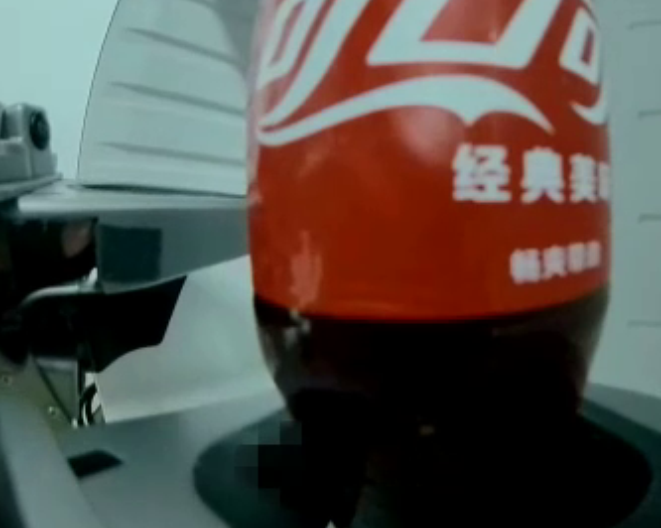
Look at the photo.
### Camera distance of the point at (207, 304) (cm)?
24.2

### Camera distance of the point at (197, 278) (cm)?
23.5

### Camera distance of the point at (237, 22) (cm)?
20.8

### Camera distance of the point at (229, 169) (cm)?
23.7

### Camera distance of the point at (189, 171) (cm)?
22.1

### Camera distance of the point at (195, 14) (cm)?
19.0

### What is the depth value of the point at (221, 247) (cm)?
12.6

